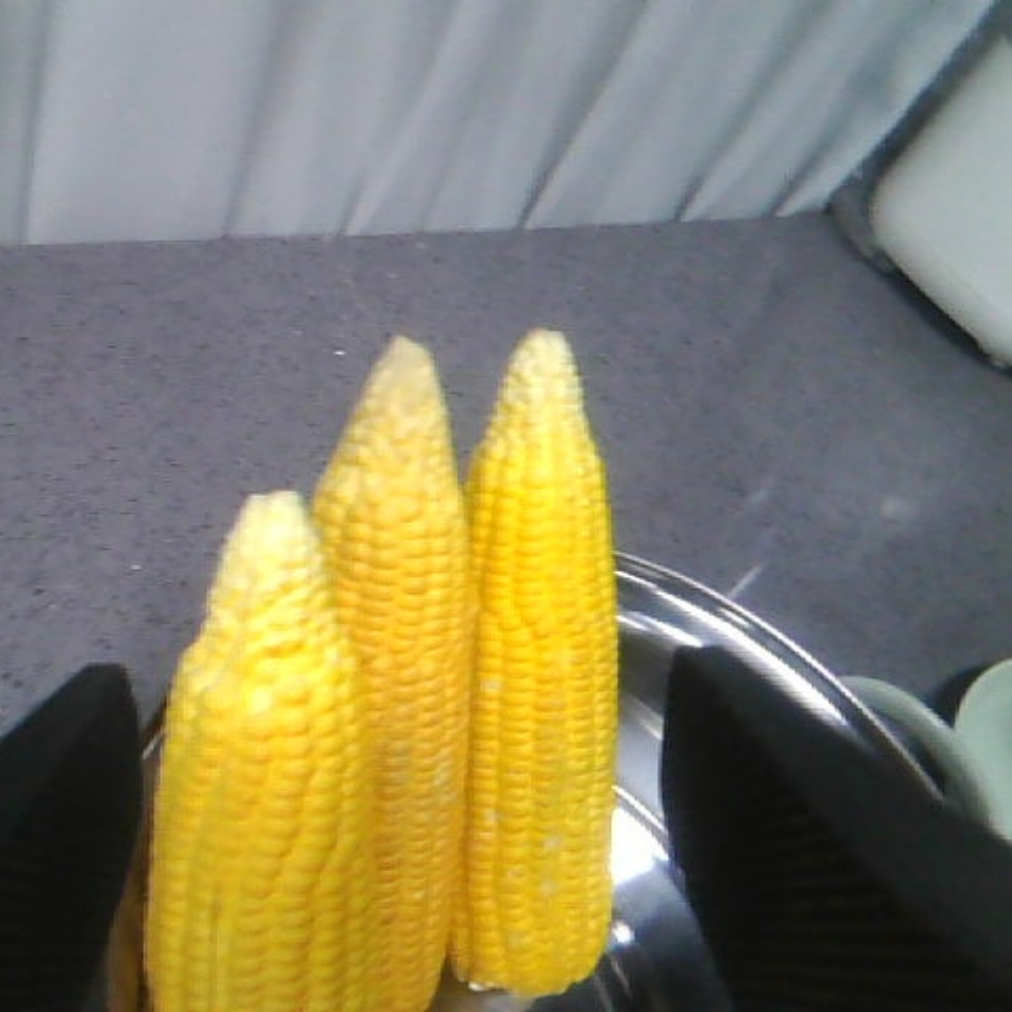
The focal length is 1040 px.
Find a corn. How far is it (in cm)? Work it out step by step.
Position in the image: (262, 911)
Opposite edges: (165, 752), (367, 752)
Apparent size = 367 − 165 = 202 px
Real size ≈ 4.0 cm
Depth = focal length × real size ÷ apparent size = 1040 × 4.0 ÷ 202 = 20.6 cm
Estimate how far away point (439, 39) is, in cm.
53.0
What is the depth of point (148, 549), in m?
0.431
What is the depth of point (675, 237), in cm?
72.5
